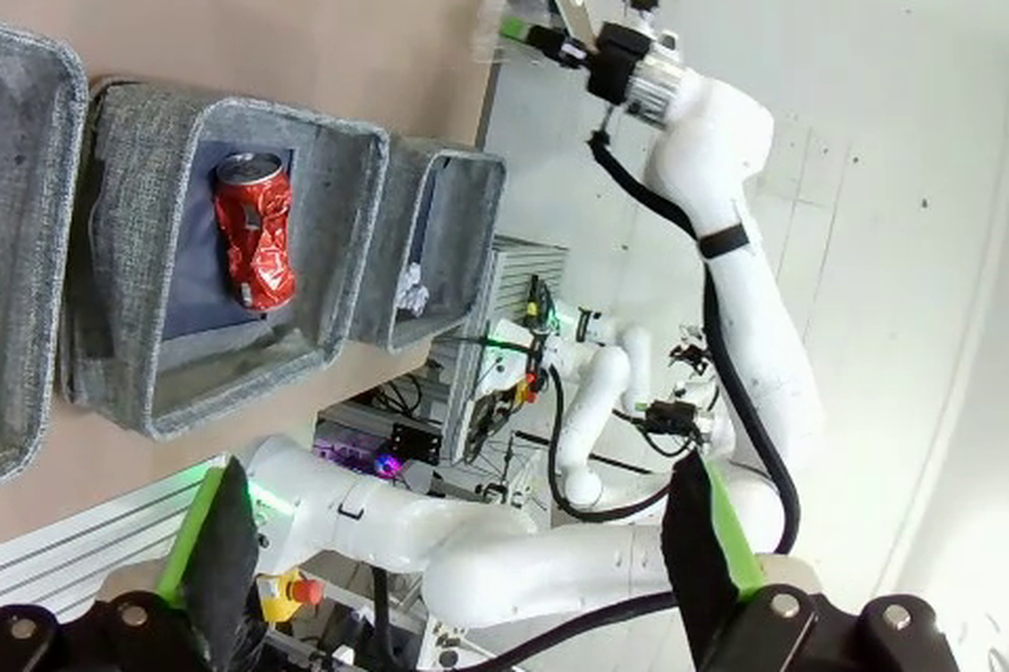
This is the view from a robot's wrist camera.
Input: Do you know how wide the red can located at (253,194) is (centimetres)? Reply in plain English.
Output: The true width of the red can located at (253,194) is 4.8cm.
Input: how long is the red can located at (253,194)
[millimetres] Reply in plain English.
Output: The longest side of the red can located at (253,194) is approximately 126mm.
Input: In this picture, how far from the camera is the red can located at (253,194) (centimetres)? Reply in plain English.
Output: In camera coordinates, the red can located at (253,194) has a depth of 55.4cm.
